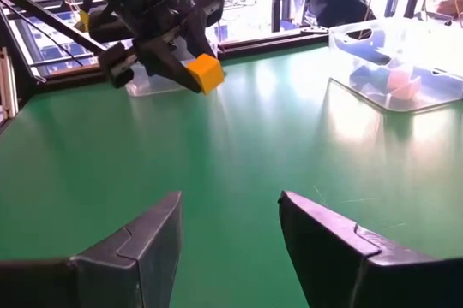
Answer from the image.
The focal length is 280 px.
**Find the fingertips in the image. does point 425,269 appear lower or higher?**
Lower

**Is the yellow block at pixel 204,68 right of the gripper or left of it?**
Left

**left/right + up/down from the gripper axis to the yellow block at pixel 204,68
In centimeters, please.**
1.7 cm left; 3.7 cm up

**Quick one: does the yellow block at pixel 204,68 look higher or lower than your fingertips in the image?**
Higher

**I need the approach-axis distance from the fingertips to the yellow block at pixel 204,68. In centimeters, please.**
22.8 cm

